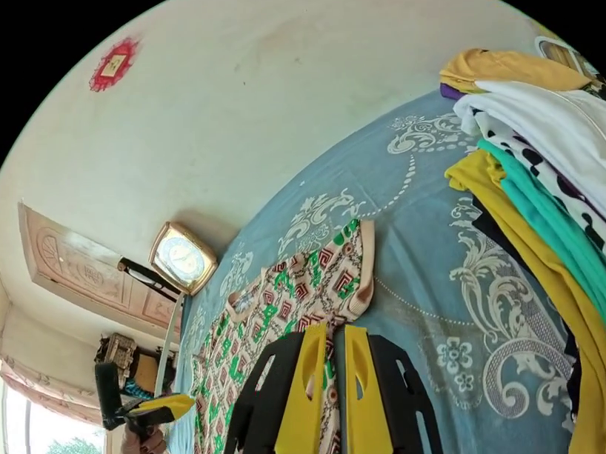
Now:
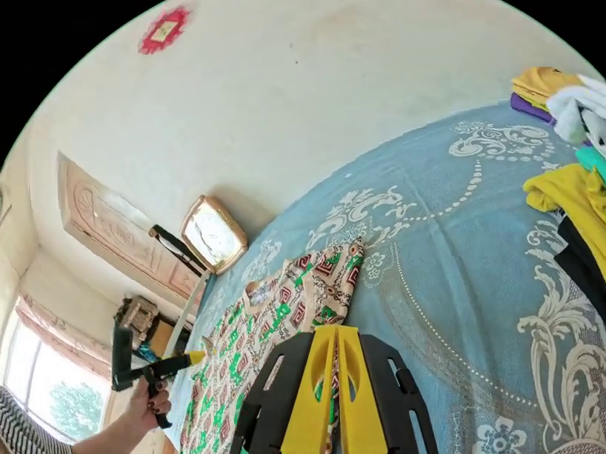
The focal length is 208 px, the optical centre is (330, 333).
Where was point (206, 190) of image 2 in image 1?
[170, 217]
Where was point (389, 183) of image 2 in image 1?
[340, 186]
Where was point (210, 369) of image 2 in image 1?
[209, 380]
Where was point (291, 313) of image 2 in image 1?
[278, 311]
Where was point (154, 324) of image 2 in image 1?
[135, 358]
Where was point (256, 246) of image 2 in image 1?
[227, 261]
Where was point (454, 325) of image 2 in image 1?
[405, 286]
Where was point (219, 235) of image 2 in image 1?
[188, 257]
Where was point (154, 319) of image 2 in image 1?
[134, 354]
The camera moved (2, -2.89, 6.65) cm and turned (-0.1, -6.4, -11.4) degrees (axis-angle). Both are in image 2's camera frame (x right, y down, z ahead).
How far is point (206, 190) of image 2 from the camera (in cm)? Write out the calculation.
Same point in image 1: (170, 217)
Lens distortion: too large to triangulate
Estimated depth ≈ 71.3 cm
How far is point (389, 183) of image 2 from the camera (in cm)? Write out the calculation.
Same point in image 1: (340, 186)
Lens distortion: too large to triangulate
Estimated depth ≈ 35.3 cm
